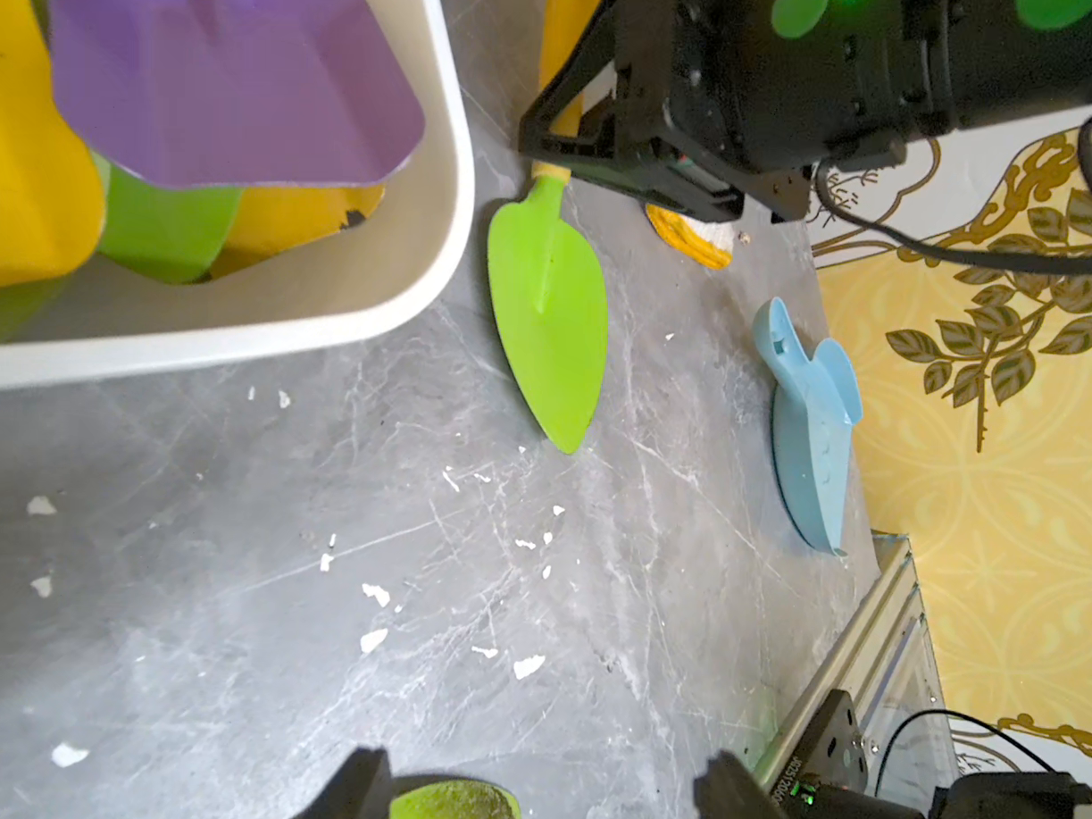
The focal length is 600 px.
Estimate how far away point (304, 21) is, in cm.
15.6
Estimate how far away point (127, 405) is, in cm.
15.8
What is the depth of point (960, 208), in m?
0.475
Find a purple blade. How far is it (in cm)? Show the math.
Pixel: (227, 65)
Opposite edges: (51, 57), (395, 57)
Size in the image = 395 - 51 = 344 px
Actual size ≈ 7.7 cm
Depth = focal length · actual size / size in the image = 600 · 7.7 / 344 = 13.4 cm
